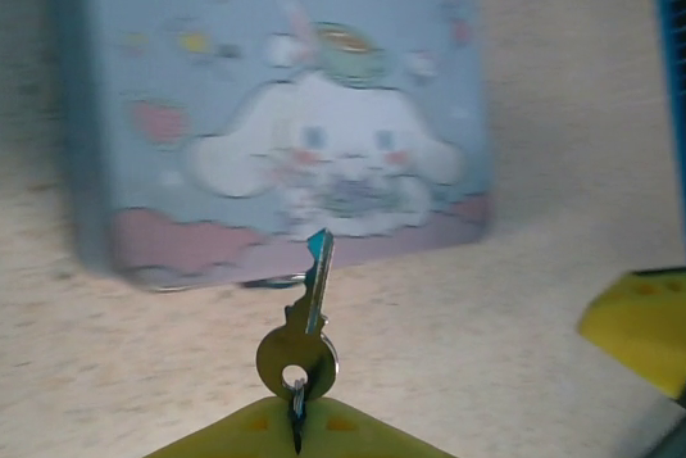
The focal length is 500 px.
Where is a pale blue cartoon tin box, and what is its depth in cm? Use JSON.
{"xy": [278, 103], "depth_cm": 16.8}
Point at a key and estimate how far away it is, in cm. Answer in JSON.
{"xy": [312, 322], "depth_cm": 8.4}
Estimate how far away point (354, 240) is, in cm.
18.5
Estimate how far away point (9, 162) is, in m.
0.188
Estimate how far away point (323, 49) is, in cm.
18.0
